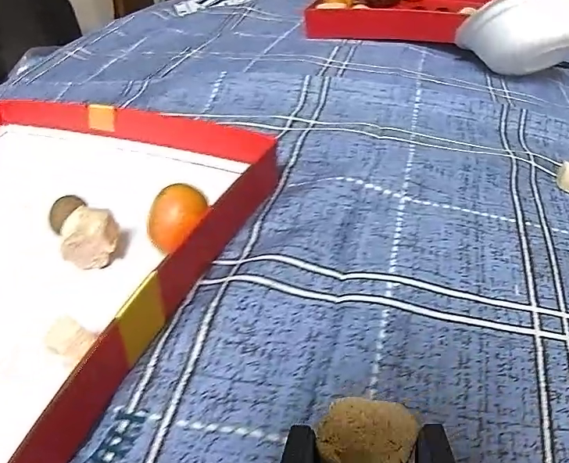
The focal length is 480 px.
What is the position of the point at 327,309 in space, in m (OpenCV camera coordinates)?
(0.018, 0.033, 0.199)

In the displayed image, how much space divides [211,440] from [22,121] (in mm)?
313

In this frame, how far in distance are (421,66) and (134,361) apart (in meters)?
0.39

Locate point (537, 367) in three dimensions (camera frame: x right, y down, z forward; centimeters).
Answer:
(10.2, 5.3, 17.0)

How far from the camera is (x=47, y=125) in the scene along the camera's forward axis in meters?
0.33

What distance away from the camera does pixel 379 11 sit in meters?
0.47

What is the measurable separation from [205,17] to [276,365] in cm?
52.8

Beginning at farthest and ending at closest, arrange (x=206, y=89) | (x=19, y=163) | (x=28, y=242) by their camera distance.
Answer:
(x=206, y=89) > (x=19, y=163) > (x=28, y=242)

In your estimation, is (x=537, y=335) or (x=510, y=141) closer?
(x=537, y=335)

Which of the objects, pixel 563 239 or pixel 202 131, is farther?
pixel 202 131

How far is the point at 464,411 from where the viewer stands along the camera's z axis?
0.514 ft

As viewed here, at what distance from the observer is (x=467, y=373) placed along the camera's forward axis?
0.17 m

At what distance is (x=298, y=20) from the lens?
0.56m

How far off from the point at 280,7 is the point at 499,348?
558 mm

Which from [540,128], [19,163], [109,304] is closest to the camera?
[109,304]

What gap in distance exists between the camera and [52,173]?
28.9 centimetres

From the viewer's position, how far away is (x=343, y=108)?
35.0 centimetres

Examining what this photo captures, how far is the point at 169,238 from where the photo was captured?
0.678 feet

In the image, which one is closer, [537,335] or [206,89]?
[537,335]

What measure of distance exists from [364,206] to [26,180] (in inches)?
8.51

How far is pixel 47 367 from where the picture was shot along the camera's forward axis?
17.2 centimetres

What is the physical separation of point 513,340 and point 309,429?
0.12 m

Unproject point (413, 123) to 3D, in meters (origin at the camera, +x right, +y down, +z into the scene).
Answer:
(0.090, -0.081, 0.336)
